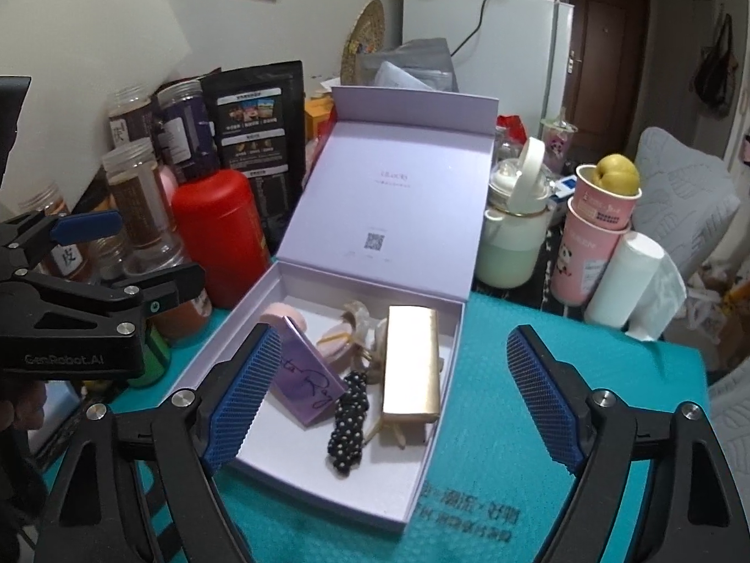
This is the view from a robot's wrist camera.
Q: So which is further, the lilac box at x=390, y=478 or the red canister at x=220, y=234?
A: The red canister
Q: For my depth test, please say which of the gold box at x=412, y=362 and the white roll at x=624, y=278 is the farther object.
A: The white roll
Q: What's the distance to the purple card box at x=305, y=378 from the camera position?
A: 27.5 centimetres
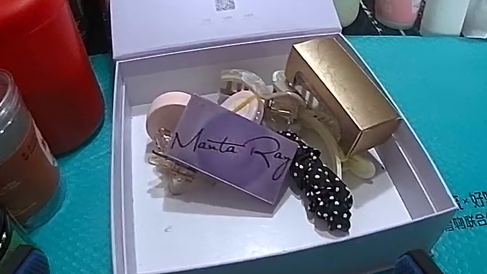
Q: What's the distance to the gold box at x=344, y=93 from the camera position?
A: 31.2 centimetres
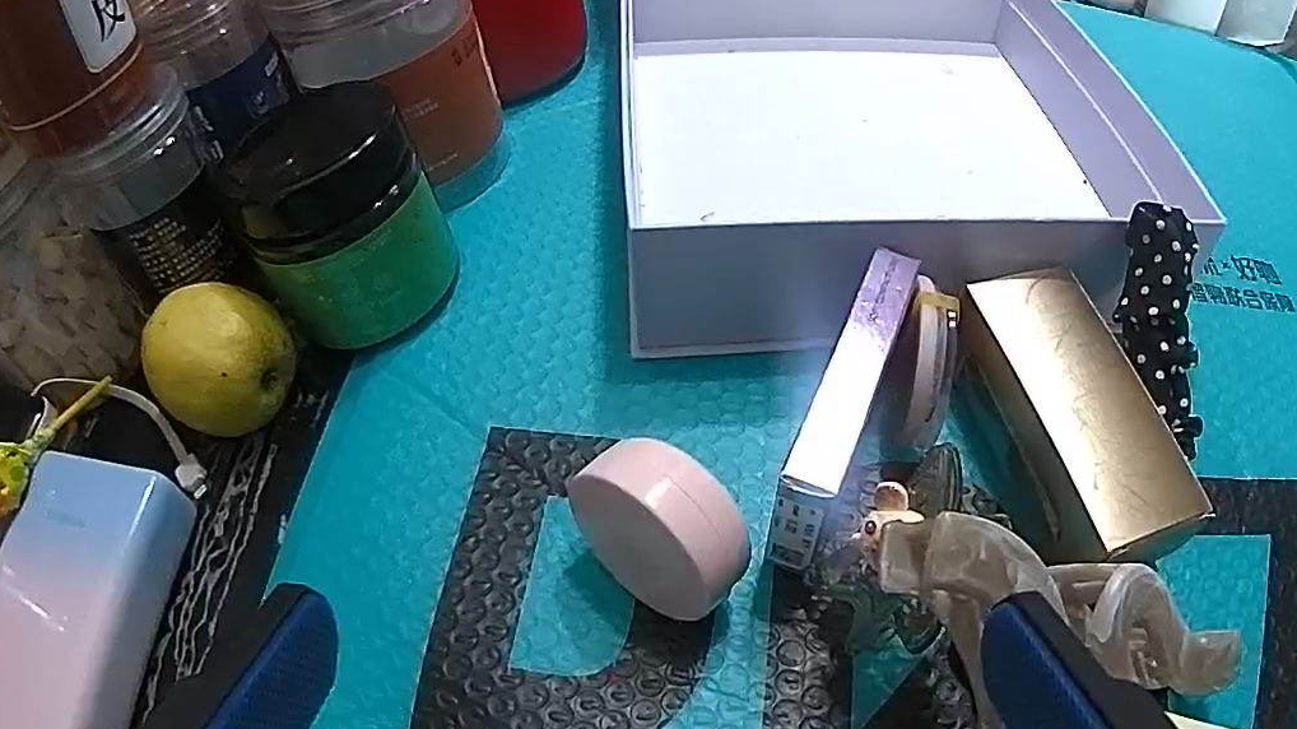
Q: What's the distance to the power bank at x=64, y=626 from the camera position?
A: 18.6 centimetres
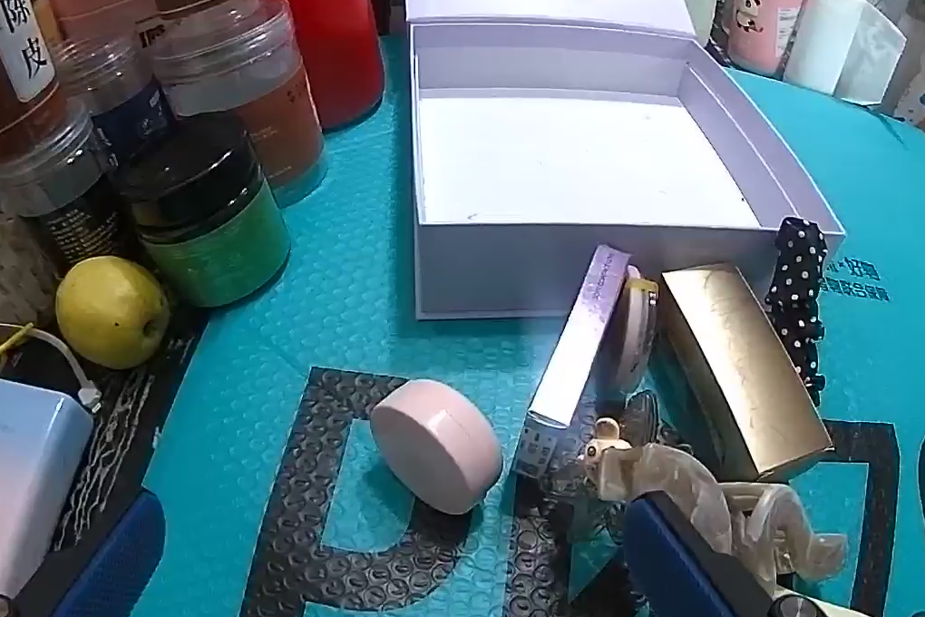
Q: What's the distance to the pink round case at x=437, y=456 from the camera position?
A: 18.1 centimetres
